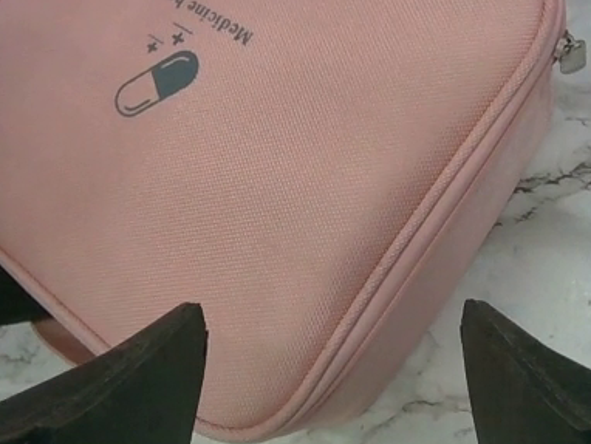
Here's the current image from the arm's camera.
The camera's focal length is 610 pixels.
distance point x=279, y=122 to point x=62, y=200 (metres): 0.102
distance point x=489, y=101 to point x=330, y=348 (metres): 0.103
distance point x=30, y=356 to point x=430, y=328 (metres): 0.245
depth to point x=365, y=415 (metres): 0.300
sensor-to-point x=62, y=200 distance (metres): 0.266
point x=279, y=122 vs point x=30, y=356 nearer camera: point x=279, y=122
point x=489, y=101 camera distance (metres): 0.209
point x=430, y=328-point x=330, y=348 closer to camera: point x=330, y=348
